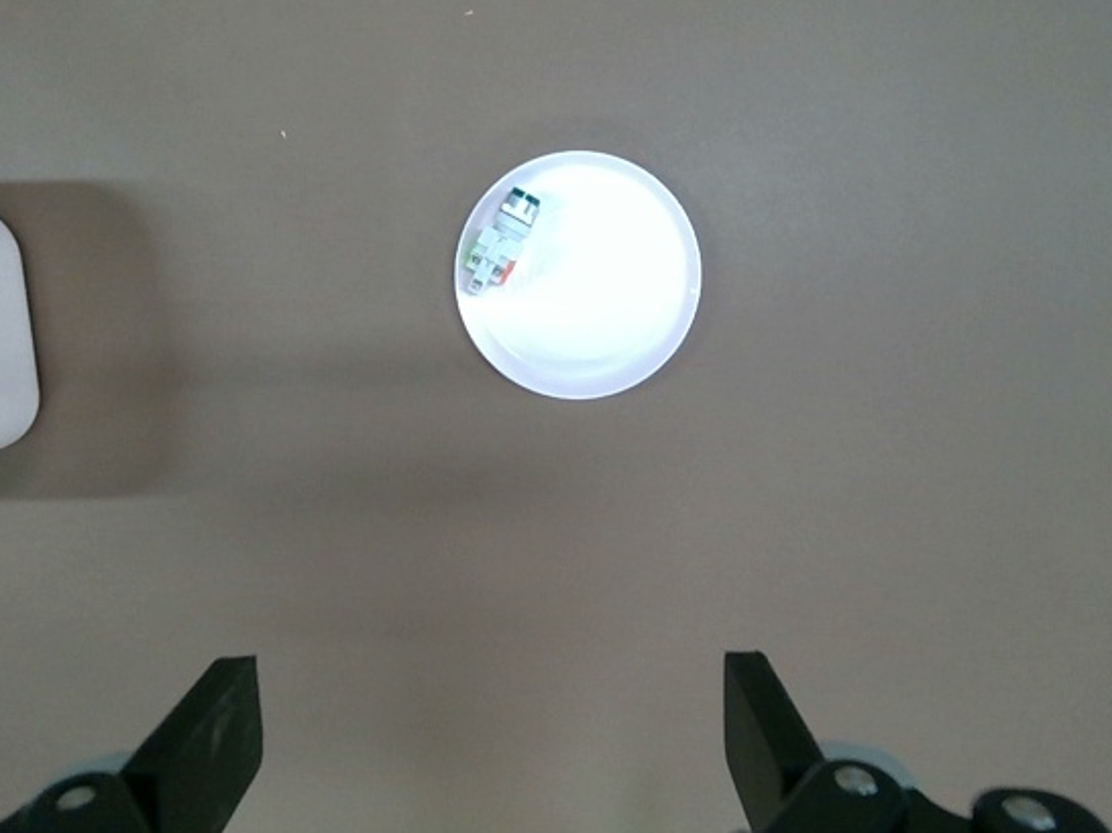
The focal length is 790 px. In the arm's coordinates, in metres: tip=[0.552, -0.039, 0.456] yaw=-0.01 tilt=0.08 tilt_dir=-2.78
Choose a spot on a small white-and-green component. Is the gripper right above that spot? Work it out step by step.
Small white-and-green component: pixel (499, 243)
Spot straight below the gripper: (568, 373)
Gap right in the picture ~ -0.049 m
Gap up in the picture ~ 0.100 m
Picture right, in the arm's axes = (cos(yaw), sin(yaw)) = (cos(-0.01), sin(-0.01)) = (1.000, -0.010)
Picture up, in the arm's axes = (-sin(yaw), cos(yaw)) = (0.010, 1.000)
Move = gap right * picture right + gap up * picture up = -0.049 * (1.000, -0.010) + 0.100 * (0.010, 1.000) = (-0.048, 0.100) m
Target = tip + move = (0.552, -0.039) + (-0.048, 0.100) = (0.504, 0.061) m
Distance to move = sqrt((-0.048)**2 + 0.100**2) = 0.111 m
Lined up (within 0.02 m)? 0.111 >= 0.02, so no
